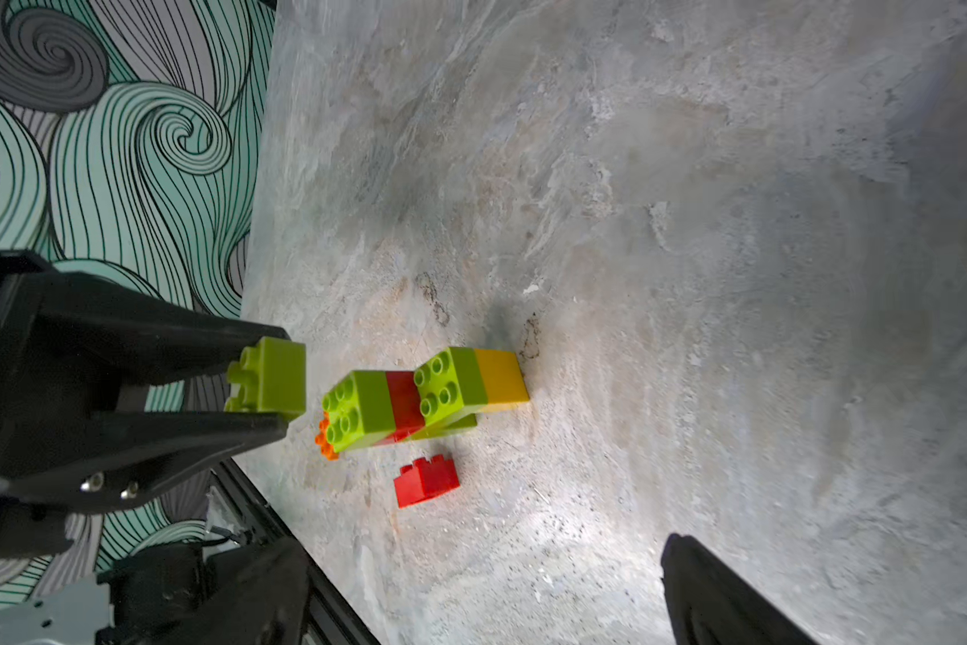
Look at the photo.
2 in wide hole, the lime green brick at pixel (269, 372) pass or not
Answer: yes
